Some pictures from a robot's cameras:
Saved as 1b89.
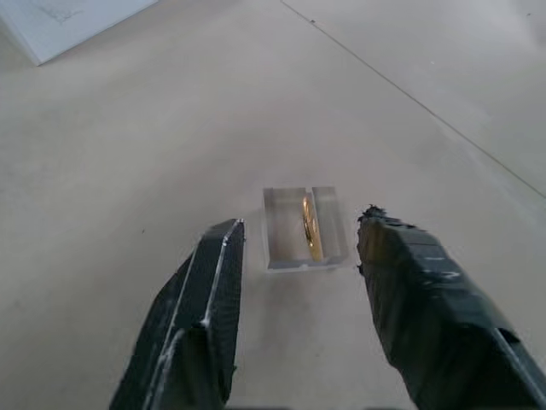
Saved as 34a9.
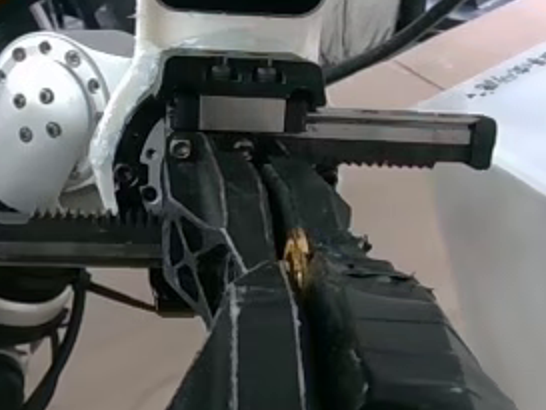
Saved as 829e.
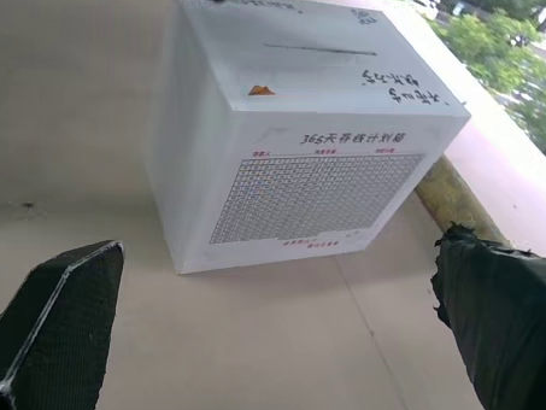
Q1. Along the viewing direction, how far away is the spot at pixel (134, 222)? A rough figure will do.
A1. 13 in.

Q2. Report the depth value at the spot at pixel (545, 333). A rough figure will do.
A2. 3 in.

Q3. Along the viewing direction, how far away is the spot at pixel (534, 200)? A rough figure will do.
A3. 22 in.

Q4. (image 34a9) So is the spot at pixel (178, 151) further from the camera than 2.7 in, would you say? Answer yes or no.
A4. Yes.

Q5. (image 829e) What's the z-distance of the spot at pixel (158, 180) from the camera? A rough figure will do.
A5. 13 in.

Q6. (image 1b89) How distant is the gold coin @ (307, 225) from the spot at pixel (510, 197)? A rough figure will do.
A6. 4 in.

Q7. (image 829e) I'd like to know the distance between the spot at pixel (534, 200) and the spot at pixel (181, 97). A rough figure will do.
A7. 17 in.

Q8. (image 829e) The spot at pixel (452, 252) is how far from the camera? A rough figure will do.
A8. 4 in.

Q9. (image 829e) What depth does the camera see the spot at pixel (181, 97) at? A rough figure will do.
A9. 12 in.

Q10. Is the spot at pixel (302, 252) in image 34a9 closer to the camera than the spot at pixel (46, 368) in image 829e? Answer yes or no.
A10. No.

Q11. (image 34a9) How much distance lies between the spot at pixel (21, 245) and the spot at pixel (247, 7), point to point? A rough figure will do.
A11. 3 in.

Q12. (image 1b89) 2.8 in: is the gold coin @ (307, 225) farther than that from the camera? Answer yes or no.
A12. Yes.

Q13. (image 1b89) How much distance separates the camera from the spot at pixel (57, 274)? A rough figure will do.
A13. 4 in.

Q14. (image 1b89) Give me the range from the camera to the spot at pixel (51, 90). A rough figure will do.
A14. 6 in.

